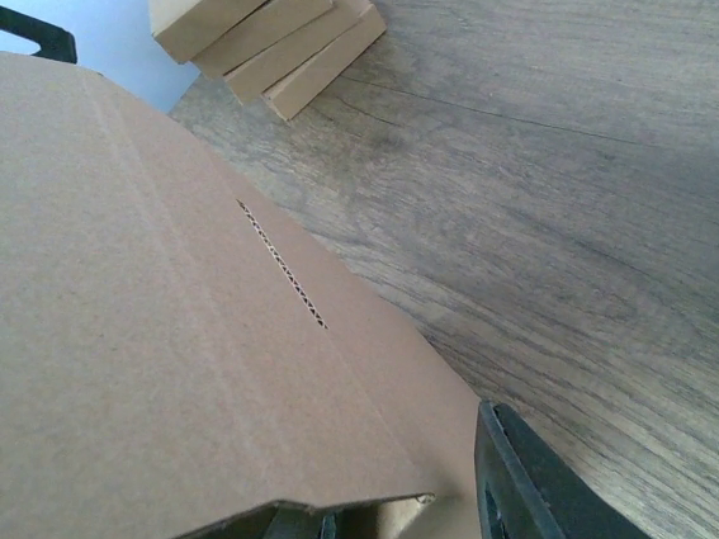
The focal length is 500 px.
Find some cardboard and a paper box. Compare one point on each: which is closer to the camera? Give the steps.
Cardboard: at (204, 373), depth ~ 7.0 cm
Paper box: at (263, 70), depth ~ 44.8 cm
Depths: 7.0 < 44.8
Closer: cardboard
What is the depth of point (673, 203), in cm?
28.8
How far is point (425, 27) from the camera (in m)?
0.46
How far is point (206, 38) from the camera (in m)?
0.40
